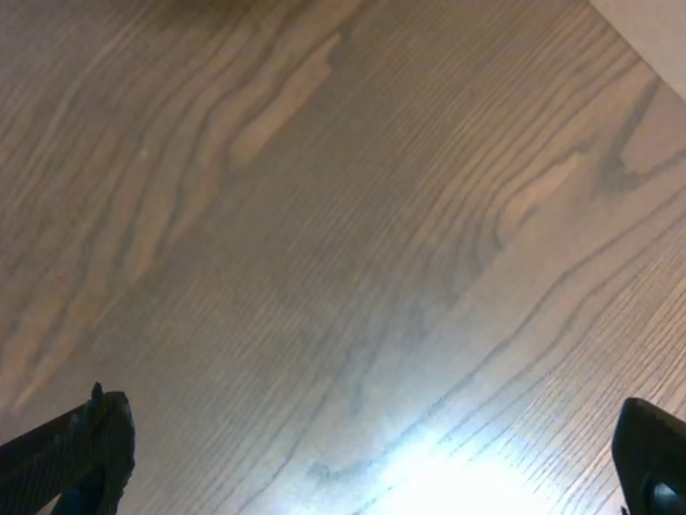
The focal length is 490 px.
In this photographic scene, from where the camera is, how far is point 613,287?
1.204 feet

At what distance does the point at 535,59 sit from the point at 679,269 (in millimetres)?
202

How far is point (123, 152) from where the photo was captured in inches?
13.52

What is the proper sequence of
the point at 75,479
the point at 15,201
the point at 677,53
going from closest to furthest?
the point at 75,479 → the point at 15,201 → the point at 677,53

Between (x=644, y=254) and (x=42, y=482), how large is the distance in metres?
0.410

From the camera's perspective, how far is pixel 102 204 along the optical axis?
1.126 ft

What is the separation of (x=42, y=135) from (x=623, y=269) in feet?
1.423

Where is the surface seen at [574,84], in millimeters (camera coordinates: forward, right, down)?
(363, 178, -133)

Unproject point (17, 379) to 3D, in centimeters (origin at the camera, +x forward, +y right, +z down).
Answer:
(34.1, -22.0, 8.2)

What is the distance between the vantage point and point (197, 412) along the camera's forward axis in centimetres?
34.9

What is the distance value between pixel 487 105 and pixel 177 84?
0.733ft

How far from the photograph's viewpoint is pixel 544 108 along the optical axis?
36.2cm

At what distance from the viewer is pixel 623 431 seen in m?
0.090

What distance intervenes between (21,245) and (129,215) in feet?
0.240

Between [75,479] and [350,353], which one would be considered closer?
[75,479]

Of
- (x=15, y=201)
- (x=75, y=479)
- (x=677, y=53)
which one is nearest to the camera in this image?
(x=75, y=479)

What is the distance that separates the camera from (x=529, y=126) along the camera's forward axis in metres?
0.361

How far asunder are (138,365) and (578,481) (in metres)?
0.341

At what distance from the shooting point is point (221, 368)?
34.9 cm

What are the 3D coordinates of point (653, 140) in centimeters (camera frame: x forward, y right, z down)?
(36.8, 24.6, -9.3)

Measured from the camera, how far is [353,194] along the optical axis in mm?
353

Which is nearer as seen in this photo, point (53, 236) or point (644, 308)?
point (53, 236)

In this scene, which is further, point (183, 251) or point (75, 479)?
point (183, 251)
